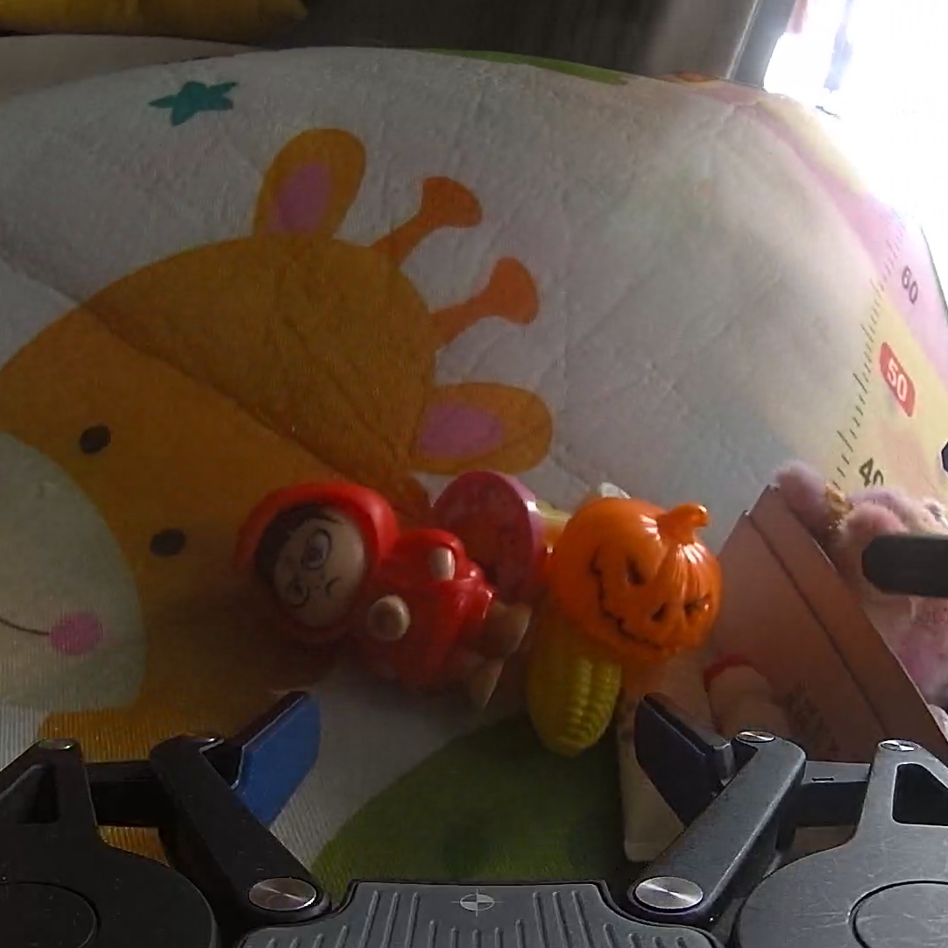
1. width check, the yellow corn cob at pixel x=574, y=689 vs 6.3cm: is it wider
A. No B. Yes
A. No
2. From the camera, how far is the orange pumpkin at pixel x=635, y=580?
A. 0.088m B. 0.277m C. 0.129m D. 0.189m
D. 0.189m
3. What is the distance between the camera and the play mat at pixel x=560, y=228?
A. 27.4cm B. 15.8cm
A. 27.4cm
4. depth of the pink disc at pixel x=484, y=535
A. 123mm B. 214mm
B. 214mm
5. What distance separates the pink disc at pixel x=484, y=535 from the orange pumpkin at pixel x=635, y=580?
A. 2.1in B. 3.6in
A. 2.1in
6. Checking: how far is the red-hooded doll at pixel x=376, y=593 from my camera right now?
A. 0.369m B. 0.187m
B. 0.187m
